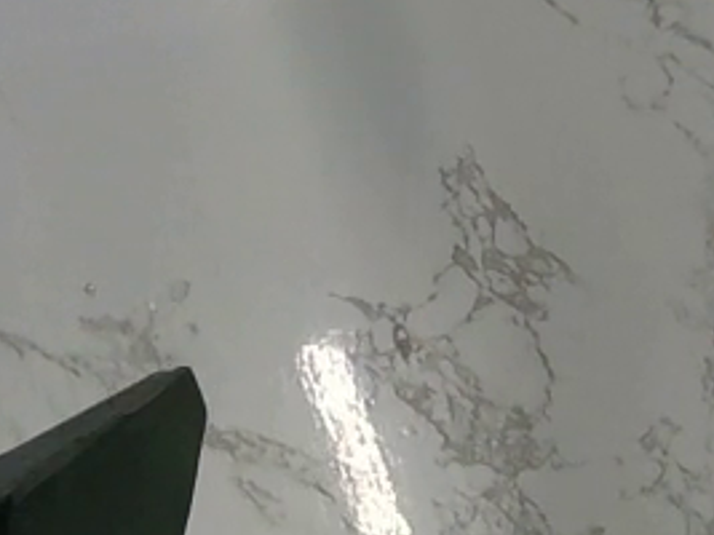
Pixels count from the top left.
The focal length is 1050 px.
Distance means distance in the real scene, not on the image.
* **straight-line distance the spot at pixel [271, 119] to the spot at pixel [199, 274]:** 5 cm
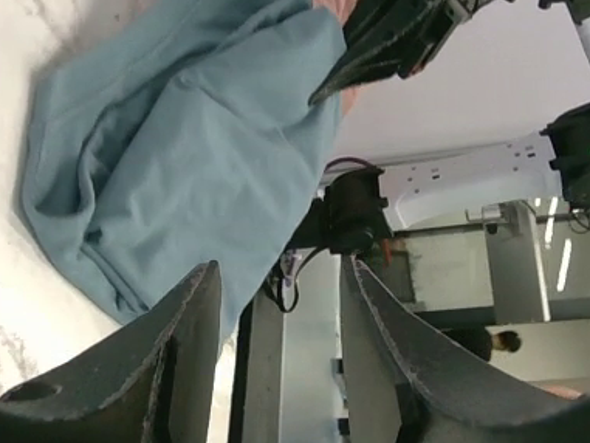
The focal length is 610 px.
* **straight-line distance the spot at pixel [22, 48] to the spot at pixel [401, 64]:** 28 cm
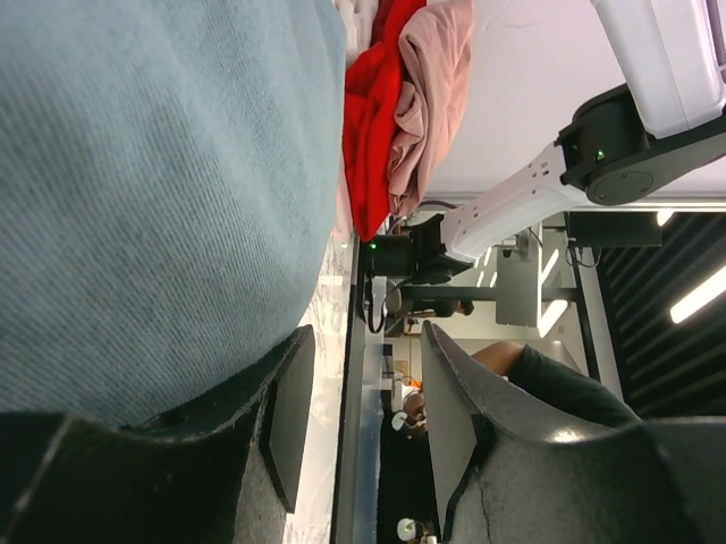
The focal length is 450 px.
* **straight-line distance the spot at pixel [387, 475] to the spot at pixel [336, 453]:** 68 cm
